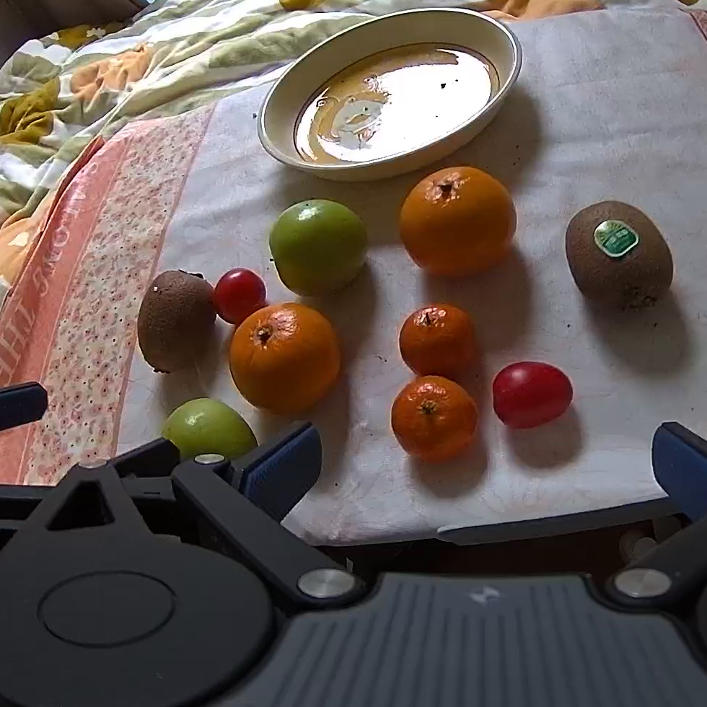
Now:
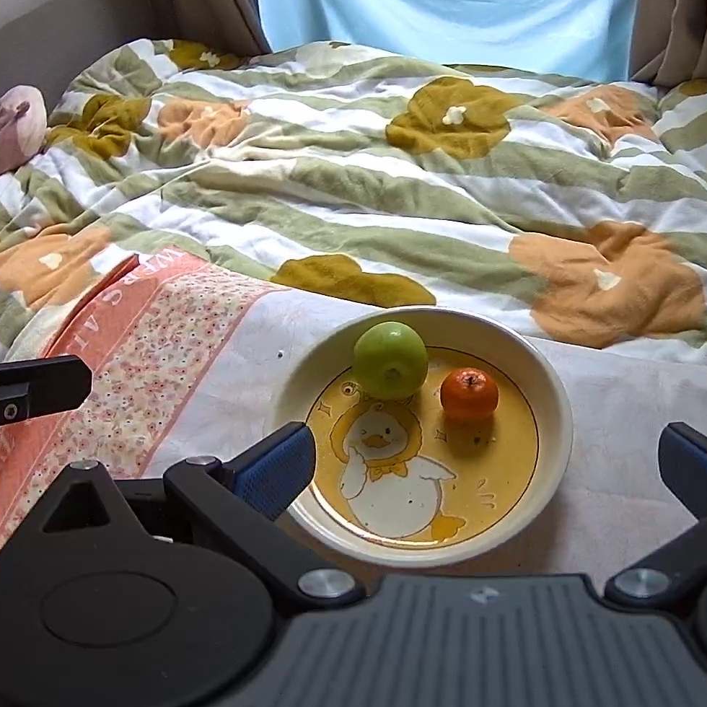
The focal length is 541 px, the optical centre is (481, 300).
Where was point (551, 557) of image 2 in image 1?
[542, 135]
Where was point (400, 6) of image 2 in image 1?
out of view
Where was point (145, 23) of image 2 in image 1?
[24, 31]
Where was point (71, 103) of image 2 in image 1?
out of view
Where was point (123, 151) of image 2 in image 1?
[50, 129]
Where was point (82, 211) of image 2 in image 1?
[32, 192]
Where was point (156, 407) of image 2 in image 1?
[158, 205]
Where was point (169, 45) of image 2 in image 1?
[54, 37]
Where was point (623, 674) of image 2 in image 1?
on the gripper
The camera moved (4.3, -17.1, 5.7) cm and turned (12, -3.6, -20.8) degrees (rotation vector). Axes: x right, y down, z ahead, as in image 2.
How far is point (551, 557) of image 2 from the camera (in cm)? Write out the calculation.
In image 1: (542, 135)
Lens distortion: too large to triangulate
Estimated depth: about 30.6 cm
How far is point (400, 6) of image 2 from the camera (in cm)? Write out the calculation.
In image 1: out of view, so can't triangulate
Estimated depth: about 141.4 cm
